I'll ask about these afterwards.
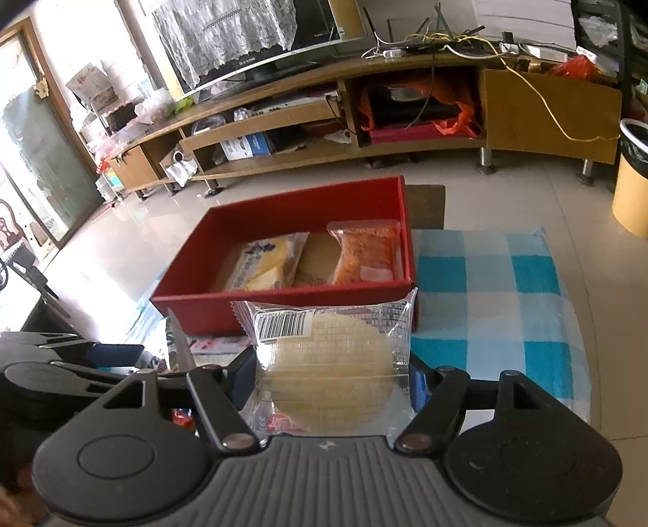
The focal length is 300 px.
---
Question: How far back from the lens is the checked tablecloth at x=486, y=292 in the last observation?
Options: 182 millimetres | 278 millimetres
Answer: 278 millimetres

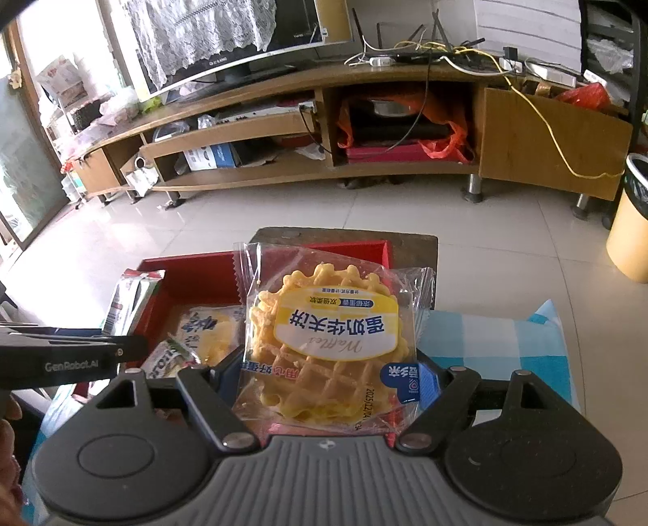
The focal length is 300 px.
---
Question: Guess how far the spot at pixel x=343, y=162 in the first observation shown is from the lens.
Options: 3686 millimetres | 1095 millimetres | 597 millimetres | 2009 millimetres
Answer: 1095 millimetres

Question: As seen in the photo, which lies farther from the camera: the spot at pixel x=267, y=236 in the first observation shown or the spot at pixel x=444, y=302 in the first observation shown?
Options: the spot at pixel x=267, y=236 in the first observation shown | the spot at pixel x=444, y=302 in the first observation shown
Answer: the spot at pixel x=267, y=236 in the first observation shown

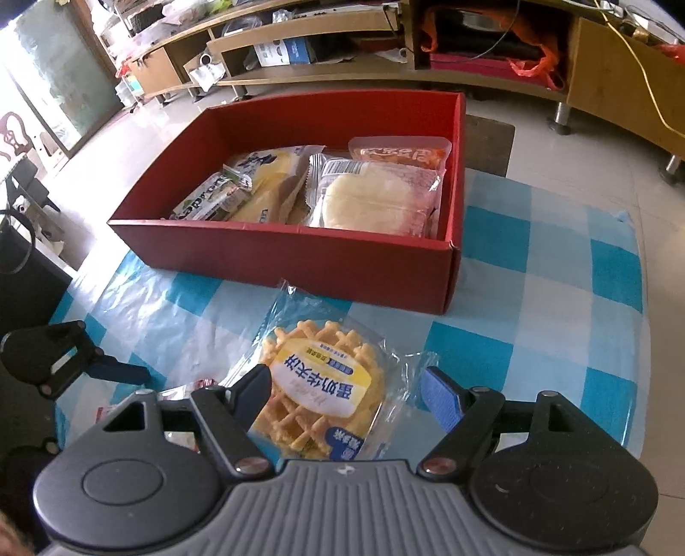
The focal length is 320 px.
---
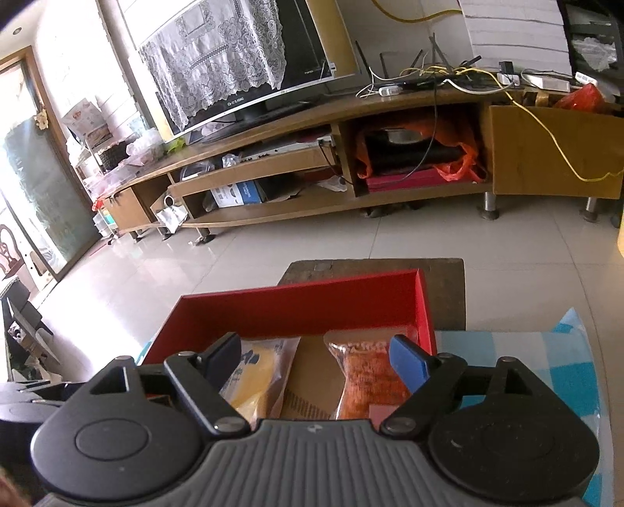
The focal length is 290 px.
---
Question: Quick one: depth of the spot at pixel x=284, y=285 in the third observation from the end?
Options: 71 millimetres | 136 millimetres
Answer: 136 millimetres

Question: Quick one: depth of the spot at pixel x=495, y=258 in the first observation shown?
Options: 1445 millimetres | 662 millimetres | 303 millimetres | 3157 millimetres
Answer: 303 millimetres

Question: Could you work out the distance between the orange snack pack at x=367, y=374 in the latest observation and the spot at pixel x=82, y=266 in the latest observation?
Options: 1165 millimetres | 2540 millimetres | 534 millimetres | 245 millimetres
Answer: 2540 millimetres

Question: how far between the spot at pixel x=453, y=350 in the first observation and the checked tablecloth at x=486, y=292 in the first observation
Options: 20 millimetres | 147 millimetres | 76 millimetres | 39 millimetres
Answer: 76 millimetres

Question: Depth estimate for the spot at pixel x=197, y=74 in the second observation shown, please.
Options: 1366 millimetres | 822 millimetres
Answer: 822 millimetres

